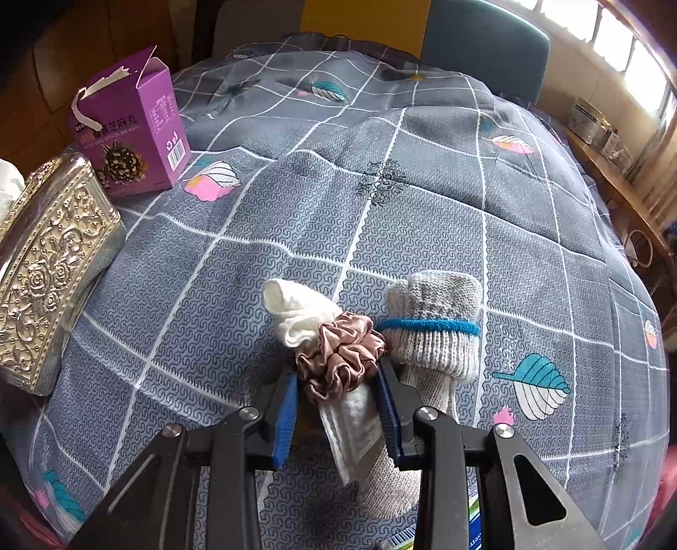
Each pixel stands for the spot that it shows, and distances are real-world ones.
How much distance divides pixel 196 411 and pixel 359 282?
5.06 inches

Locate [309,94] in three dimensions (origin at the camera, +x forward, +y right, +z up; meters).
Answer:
(0.348, -0.047, 0.348)

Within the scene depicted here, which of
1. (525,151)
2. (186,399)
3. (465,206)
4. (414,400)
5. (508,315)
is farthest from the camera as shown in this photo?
(525,151)

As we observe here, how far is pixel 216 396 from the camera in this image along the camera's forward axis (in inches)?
4.98

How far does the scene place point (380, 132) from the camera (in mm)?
248

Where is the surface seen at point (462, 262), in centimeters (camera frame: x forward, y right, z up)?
(18.3, 9.7, 2.6)

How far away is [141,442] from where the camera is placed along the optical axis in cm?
10.4

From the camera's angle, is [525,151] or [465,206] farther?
[525,151]

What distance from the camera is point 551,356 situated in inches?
5.83

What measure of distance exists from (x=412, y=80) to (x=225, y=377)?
1.976ft

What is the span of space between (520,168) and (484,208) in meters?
0.117

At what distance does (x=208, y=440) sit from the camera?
63mm

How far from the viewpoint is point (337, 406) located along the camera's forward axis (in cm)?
10.4

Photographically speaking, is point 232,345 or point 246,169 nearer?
point 232,345

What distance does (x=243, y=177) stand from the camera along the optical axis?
0.209 meters

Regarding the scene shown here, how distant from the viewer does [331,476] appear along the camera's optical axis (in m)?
0.111

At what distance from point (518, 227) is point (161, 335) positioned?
31.7 centimetres
